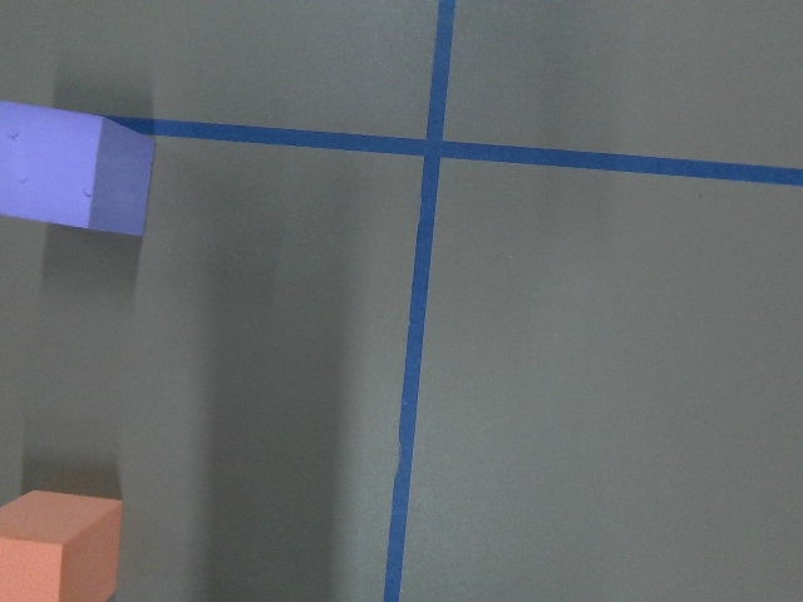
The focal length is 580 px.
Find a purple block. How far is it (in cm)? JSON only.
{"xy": [68, 166], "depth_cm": 30.7}
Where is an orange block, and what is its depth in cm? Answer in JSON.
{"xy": [58, 546], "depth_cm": 31.2}
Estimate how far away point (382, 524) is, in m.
0.367
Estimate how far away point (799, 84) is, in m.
0.350
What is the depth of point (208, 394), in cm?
36.9
